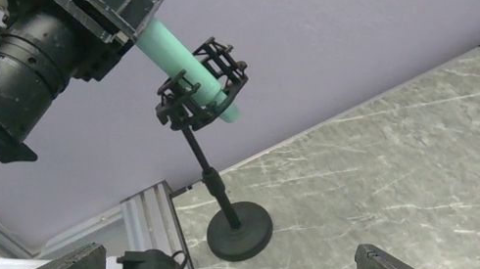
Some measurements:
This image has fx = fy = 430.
Q: Work out how far left or right the teal-green microphone is from the claw. Use a full sentence.
A: Taken left-right from the claw, the teal-green microphone is located 8 centimetres left.
Q: If the hand keeps moving straight where it points, how far until the fingertips are level with the teal-green microphone? Use a full sentence.
A: Counting only the direction the gripper points, the teal-green microphone is ahead of the jaw tips by 29 centimetres.
